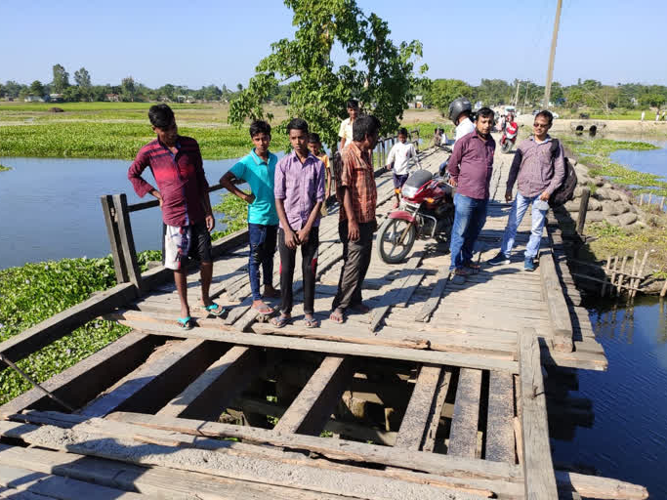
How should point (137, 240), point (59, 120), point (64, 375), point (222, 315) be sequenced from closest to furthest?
1. point (64, 375)
2. point (222, 315)
3. point (137, 240)
4. point (59, 120)

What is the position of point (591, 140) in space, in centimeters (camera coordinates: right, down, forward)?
(2567, -1095, 4703)

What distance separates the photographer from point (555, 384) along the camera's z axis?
5957mm

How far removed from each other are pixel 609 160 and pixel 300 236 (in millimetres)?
33681

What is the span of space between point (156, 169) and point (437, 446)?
4.18 m

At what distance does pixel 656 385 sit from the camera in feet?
25.3

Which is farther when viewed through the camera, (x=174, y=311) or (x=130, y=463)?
(x=174, y=311)

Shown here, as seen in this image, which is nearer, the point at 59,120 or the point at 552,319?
the point at 552,319

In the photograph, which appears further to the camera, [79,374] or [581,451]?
[581,451]

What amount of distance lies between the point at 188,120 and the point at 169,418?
6655cm

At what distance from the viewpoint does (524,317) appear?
4.53 m

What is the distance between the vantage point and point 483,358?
3805 mm

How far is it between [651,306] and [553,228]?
425 centimetres

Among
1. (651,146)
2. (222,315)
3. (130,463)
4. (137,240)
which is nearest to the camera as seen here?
(130,463)

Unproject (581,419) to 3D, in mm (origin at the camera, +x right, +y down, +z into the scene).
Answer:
(2929, 2001, 5575)

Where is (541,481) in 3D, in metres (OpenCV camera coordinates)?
(1.06, 1.19, 2.41)

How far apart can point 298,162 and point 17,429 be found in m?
2.67

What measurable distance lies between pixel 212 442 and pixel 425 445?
1351 mm

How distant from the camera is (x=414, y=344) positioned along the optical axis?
3.99 metres

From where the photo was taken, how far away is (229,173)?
440 centimetres

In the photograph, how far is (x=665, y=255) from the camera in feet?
40.9

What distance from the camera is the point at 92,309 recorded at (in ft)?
14.8

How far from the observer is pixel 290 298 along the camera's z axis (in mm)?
4270
